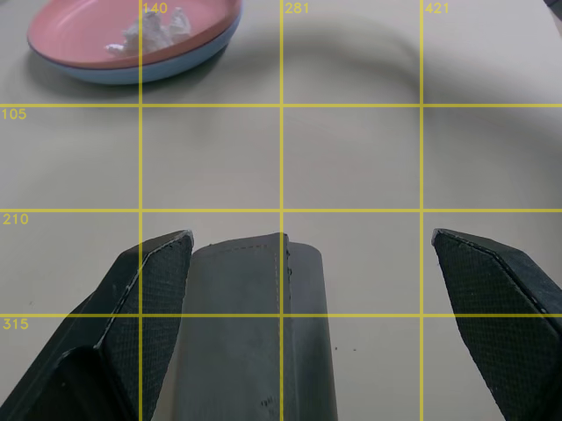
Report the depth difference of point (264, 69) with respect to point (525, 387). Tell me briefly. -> My estimate is 22.8 cm.
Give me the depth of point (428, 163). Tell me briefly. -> Around 21.8 cm.
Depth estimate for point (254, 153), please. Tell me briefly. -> Roughly 23.4 cm.
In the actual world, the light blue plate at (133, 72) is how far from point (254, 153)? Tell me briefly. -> About 12.5 cm, straight-line.
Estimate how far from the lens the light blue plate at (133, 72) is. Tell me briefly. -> Estimated at 26.9 cm.
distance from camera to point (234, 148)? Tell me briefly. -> It's roughly 23.9 cm from the lens.
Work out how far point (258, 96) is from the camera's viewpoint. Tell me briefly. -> Roughly 27.1 cm from the viewpoint.
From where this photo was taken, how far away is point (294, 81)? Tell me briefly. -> About 28.0 cm from the camera.
